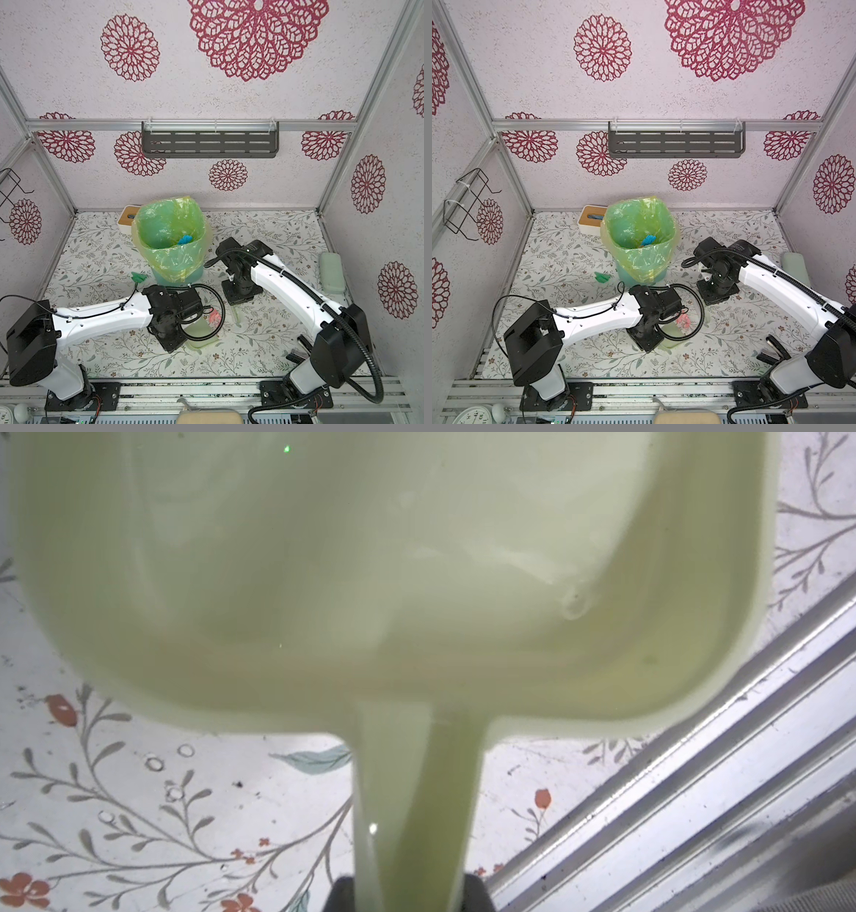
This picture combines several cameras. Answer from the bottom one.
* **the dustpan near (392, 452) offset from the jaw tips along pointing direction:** 1.7 inches.
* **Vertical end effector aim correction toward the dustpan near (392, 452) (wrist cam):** Up.
